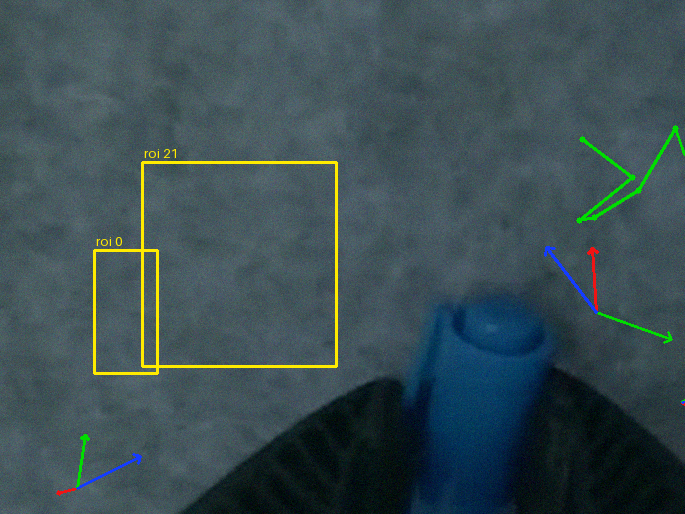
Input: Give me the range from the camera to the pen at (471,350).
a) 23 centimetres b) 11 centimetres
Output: b
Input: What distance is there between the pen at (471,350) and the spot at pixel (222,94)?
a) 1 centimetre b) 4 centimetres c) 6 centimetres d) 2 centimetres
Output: b
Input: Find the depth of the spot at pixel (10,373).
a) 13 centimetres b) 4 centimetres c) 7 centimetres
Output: a
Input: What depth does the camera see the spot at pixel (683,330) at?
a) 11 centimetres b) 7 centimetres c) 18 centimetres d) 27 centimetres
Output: a
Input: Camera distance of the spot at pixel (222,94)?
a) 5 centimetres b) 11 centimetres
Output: b
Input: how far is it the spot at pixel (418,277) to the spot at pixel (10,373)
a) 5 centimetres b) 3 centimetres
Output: a
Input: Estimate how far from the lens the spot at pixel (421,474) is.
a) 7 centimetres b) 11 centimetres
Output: b
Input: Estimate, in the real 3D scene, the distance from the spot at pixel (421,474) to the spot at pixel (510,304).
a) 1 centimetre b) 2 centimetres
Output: b
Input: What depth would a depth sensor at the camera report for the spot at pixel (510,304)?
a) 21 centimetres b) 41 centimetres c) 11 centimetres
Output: c
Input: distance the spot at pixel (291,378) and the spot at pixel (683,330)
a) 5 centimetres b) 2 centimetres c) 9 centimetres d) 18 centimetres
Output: a
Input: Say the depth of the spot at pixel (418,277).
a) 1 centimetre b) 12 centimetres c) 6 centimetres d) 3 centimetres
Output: b
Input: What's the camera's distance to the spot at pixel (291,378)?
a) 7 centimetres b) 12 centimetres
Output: b
